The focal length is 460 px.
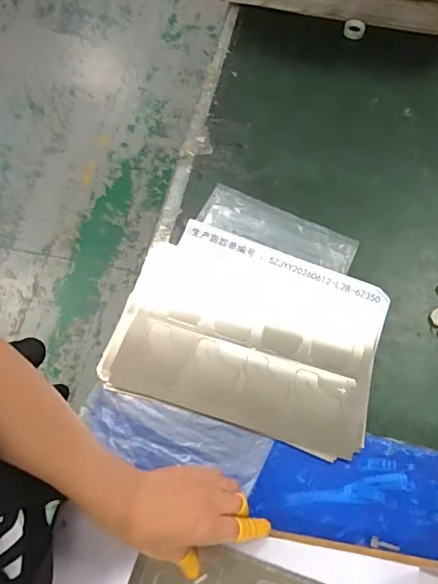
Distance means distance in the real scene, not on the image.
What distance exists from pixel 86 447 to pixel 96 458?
1.4cm

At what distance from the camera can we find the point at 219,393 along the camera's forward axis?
0.572m

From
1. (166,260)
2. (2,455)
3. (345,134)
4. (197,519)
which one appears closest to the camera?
(2,455)

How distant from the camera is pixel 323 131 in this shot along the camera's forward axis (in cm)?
70.6

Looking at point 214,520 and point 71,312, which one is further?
point 71,312

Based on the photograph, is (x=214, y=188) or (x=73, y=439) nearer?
(x=73, y=439)

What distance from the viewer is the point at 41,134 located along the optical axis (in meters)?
1.717

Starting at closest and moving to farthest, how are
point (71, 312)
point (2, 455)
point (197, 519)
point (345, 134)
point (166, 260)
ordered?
point (2, 455) < point (197, 519) < point (166, 260) < point (345, 134) < point (71, 312)

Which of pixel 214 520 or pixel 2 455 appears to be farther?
pixel 214 520

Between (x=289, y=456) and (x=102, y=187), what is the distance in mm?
1320

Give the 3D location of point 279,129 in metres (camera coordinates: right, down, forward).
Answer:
(0.096, -0.260, 0.716)

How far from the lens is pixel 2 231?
158.6 centimetres

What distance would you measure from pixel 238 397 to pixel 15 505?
0.264 meters

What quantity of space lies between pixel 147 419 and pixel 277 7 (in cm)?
74.4

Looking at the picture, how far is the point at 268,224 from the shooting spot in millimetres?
651

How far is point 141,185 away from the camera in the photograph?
161.8 centimetres

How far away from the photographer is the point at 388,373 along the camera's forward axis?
1.882ft

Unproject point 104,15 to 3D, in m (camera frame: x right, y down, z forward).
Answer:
(-0.469, -1.133, 1.845)

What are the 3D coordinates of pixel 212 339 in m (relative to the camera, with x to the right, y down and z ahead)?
(-0.007, 0.059, 0.595)

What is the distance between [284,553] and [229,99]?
640 millimetres

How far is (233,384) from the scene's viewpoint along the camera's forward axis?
574 millimetres

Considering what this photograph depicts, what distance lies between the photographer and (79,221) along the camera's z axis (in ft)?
5.285

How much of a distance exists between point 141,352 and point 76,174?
123.8 cm
